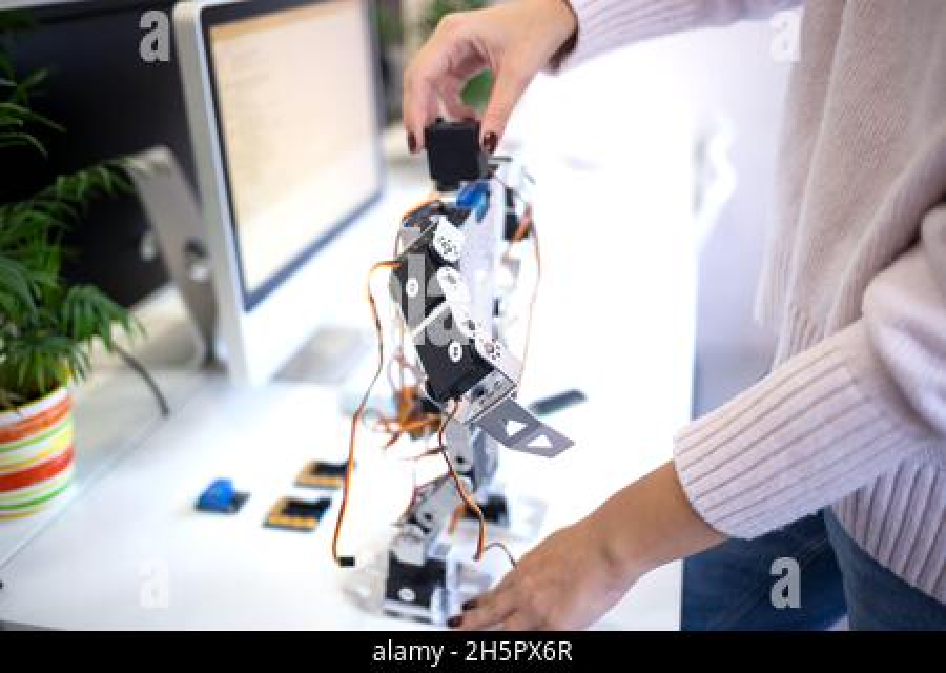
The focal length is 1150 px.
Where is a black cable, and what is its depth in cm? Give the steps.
Location: (146, 377)
Edge pixels: (116, 343), (169, 415)
Size in the image = sqrt((169 - 116)**2 + (415 - 343)**2) = 89 px
True size ~ 8.8 cm
Depth = focal length * true size / size in the image = 1150 * 8.8 / 89 = 113.7 cm
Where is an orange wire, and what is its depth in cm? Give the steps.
Location: (360, 413)
Edge pixels: (337, 562), (385, 261)
Size in the image = sqrt((385 - 337)**2 + (562 - 261)**2) = 305 px
True size ~ 23.0 cm
Depth = focal length * true size / size in the image = 1150 * 23.0 / 305 = 86.7 cm
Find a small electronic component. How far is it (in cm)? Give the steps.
Location: (455, 154)
Edge pixels: (446, 123), (463, 181)
Size in the image = sqrt((463 - 446)**2 + (181 - 123)**2) = 60 px
True size ~ 4.6 cm
Depth = focal length * true size / size in the image = 1150 * 4.6 / 60 = 88.2 cm
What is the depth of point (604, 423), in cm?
107.6
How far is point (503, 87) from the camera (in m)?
0.88
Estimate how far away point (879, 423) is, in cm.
69.0
